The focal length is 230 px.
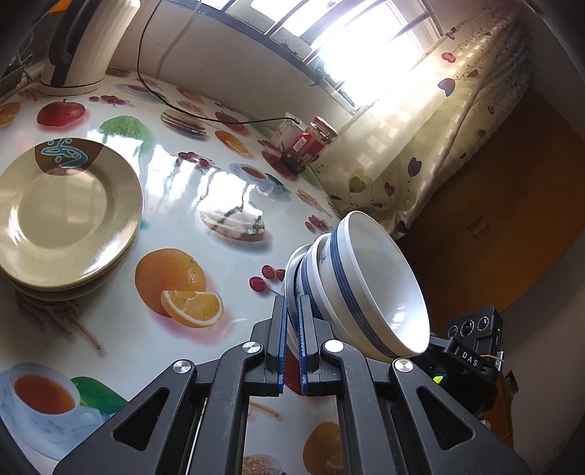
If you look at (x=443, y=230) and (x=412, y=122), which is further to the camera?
(x=443, y=230)

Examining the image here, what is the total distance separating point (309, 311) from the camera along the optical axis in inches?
4.03

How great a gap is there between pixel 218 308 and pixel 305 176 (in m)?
0.441

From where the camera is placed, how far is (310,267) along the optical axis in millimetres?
129

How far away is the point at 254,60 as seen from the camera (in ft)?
1.405

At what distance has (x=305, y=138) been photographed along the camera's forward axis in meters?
0.451

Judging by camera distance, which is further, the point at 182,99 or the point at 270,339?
the point at 182,99

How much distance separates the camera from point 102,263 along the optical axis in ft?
0.345

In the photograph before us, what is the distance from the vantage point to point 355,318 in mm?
106

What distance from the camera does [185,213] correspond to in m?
0.219

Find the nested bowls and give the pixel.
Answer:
[366, 285]

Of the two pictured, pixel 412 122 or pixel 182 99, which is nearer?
pixel 182 99

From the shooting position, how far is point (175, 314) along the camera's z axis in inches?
6.04

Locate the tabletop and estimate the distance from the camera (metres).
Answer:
[205,175], 0.279 metres

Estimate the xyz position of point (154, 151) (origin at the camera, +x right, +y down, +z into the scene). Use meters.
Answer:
(-0.177, -0.121, 0.234)

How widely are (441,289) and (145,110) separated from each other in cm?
119.7

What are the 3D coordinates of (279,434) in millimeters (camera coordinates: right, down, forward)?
(-9, 159, 139)

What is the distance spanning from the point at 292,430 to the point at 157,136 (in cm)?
38.7

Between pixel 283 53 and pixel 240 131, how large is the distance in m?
0.266
